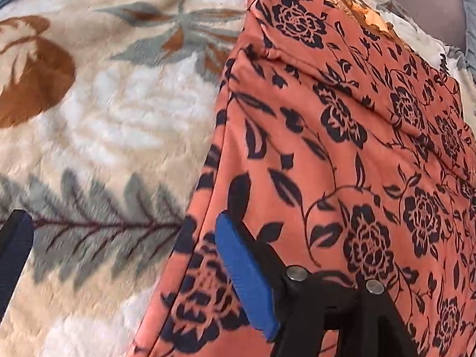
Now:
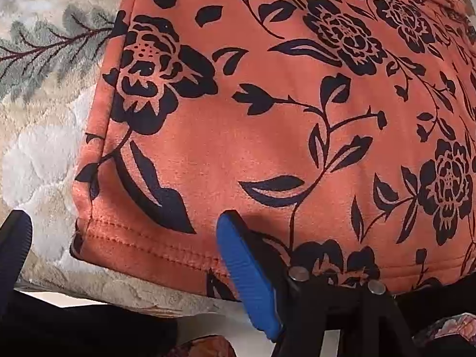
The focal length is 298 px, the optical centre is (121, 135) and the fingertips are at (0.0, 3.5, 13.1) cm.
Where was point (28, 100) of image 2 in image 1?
[78, 287]
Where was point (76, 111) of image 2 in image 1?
[125, 312]
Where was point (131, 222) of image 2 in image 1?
out of view
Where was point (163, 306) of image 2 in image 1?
out of view
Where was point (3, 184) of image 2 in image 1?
[45, 354]
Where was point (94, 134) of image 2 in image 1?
[142, 348]
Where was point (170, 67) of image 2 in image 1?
[223, 301]
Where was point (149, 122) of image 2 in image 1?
[190, 344]
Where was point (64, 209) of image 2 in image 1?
out of view
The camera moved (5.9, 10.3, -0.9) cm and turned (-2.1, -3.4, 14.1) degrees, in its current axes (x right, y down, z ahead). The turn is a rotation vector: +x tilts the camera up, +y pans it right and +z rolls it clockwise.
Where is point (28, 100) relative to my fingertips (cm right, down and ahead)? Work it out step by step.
In image 1: (78, 287)
Lens distortion: too large to triangulate
Estimated depth ≈ 16.5 cm
Right of the camera ≈ -5.4 cm
Down from the camera ≈ -2.0 cm
From the fingertips = (right, down, depth) - fingertips = (-5.4, -2.0, 16.5) - (0.0, 3.5, 13.1) = (-5.4, -5.5, 3.4) cm
Is that point where the fingertips would close? no
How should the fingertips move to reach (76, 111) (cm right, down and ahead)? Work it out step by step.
In image 1: (125, 312)
Lens distortion: too large to triangulate
Estimated depth ≈ 15.8 cm
Right of the camera = (x - centre x) · depth / focal length = (76 - 121) · 15.8 / 298 = -2.4 cm
Down from the camera = (y - centre y) · depth / focal length = (111 - 135) · 15.8 / 298 = -1.3 cm
From the fingertips = (right, down, depth) - fingertips = (-2.4, -1.3, 15.8) - (0.0, 3.5, 13.1) = (-2.4, -4.8, 2.7) cm
Is that point where the fingertips would close? no
